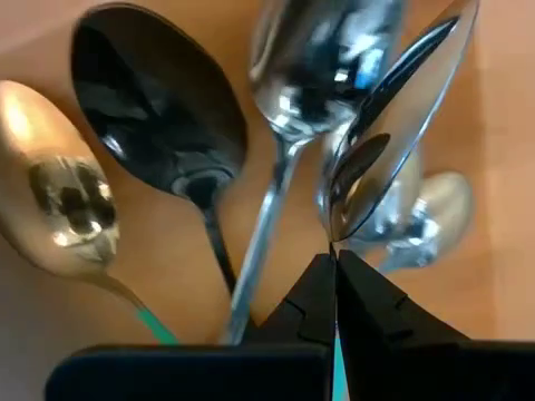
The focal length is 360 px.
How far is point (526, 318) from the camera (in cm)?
20.2
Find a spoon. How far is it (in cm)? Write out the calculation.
Pixel: (45, 189)
Edge pixels: (13, 245), (112, 199)
Size in the image = √((112 - 13)² + (245 - 199)²) = 109 px
Real size ≈ 3.7 cm
Depth = focal length · real size / size in the image = 360 · 3.7 / 109 = 12.2 cm
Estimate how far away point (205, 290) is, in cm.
16.0
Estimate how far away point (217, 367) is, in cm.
3.6
